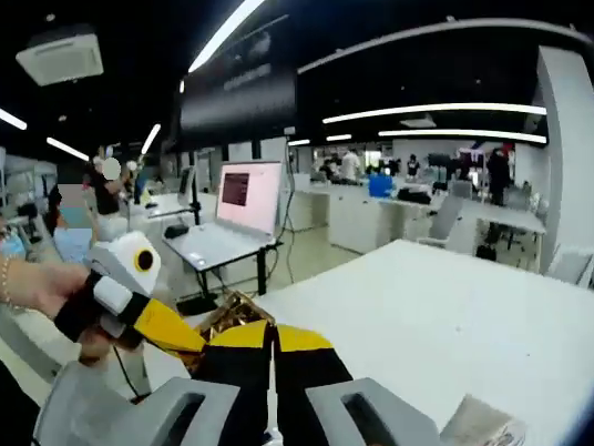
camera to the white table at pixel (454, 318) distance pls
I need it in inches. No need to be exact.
19 inches.

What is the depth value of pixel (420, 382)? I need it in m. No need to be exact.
0.31 metres.

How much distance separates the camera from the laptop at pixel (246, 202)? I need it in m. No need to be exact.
0.78 metres.

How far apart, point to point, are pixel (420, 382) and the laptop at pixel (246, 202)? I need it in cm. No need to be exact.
71 centimetres.

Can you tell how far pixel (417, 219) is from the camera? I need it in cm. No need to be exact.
254 centimetres.

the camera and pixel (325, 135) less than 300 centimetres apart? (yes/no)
No.

